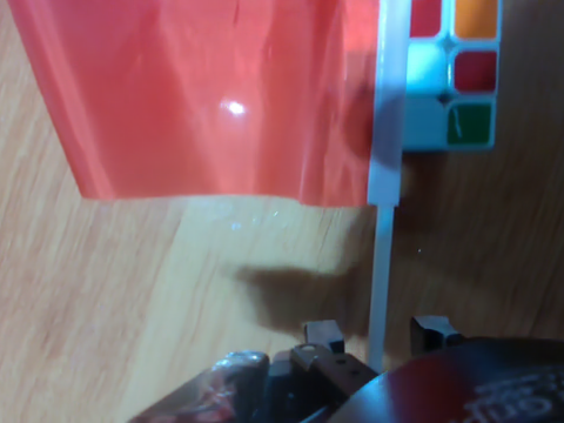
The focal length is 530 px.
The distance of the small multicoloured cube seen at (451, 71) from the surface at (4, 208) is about 20.6 centimetres.
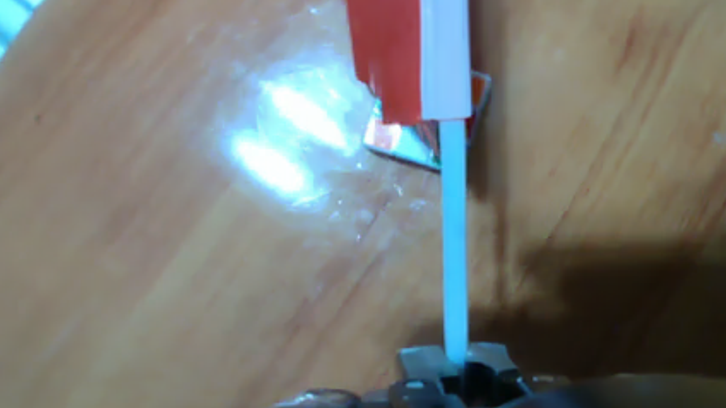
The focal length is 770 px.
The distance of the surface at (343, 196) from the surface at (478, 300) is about 10.3 centimetres.
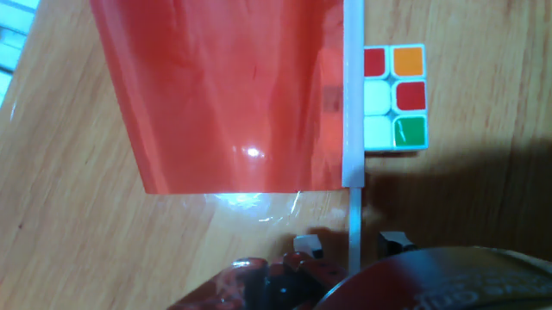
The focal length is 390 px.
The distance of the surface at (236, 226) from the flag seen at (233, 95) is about 8.7 centimetres.
